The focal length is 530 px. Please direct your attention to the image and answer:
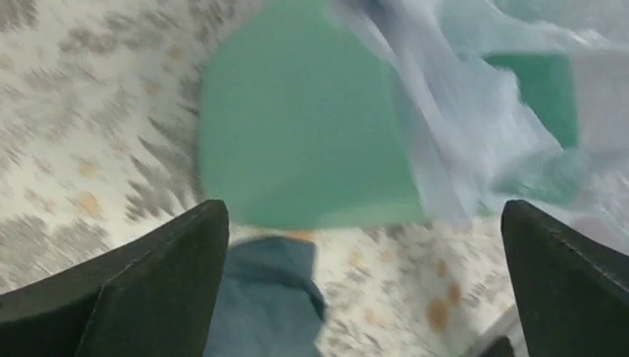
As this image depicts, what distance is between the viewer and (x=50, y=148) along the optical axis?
0.419 meters

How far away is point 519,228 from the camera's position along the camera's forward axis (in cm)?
13.1

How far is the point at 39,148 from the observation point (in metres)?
0.414

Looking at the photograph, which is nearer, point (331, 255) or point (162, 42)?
point (162, 42)

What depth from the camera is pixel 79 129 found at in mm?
433

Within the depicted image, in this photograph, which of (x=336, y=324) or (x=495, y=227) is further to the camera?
(x=495, y=227)

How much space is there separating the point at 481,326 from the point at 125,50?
1.721ft

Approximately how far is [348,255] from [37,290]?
0.489 metres

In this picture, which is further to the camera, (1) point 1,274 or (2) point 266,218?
(2) point 266,218

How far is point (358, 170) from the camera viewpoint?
1.095 ft

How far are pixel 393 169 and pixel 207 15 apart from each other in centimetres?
29.2

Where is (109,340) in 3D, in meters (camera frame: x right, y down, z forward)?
(-0.032, 0.025, 0.089)

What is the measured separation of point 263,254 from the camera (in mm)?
497

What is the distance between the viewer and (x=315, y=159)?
35.3 centimetres

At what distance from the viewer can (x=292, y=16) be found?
364 mm

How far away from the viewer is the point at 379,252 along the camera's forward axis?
597 millimetres

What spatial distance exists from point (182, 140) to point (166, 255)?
38.4 cm

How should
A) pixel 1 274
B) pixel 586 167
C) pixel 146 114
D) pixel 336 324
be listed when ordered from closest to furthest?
pixel 586 167 < pixel 1 274 < pixel 146 114 < pixel 336 324

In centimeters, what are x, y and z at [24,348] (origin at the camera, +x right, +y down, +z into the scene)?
(-3.4, 2.0, 6.9)

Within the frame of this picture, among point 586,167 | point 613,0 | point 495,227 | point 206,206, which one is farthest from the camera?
point 495,227

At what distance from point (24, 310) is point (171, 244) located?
0.038 m

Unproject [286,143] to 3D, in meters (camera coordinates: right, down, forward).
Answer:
(-0.018, -0.025, 0.370)

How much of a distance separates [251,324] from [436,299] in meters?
0.281
